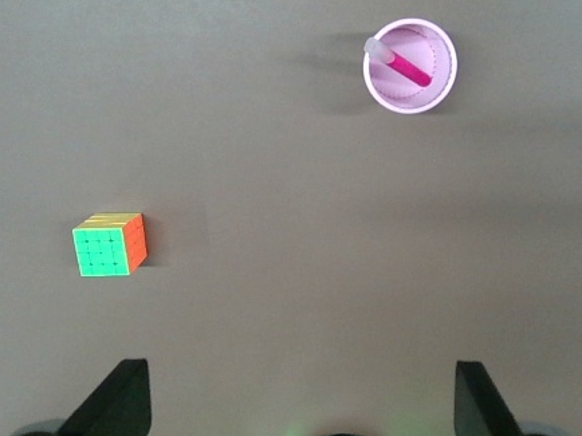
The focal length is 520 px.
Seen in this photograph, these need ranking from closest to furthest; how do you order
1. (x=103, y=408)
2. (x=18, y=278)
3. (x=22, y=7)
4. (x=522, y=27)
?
(x=103, y=408)
(x=522, y=27)
(x=22, y=7)
(x=18, y=278)

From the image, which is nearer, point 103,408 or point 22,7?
point 103,408

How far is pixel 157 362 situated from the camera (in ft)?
2.387

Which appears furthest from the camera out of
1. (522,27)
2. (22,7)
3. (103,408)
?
(22,7)

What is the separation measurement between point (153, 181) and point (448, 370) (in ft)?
1.485

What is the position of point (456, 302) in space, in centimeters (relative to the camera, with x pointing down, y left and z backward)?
(10.8, -21.2, -65.4)

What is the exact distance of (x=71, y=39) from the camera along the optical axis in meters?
0.607

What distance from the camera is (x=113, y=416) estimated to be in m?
0.133

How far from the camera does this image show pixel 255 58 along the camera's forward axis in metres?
0.590

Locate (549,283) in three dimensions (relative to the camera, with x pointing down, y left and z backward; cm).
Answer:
(8.3, -32.6, -63.3)

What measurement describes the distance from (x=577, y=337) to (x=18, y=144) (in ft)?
2.440

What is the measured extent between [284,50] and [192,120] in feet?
0.448

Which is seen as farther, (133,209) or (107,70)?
(133,209)

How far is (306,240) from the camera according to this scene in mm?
650

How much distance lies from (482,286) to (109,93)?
1.675ft

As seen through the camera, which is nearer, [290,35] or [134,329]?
[290,35]

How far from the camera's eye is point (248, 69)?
0.594 meters

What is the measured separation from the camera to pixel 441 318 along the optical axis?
662 millimetres

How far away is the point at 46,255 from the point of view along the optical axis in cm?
69.5

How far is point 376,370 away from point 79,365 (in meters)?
0.404

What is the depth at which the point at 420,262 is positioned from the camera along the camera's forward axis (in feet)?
2.107

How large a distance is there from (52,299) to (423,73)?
55.2cm

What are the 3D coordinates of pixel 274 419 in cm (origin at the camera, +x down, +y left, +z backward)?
(27.9, 2.2, -73.7)
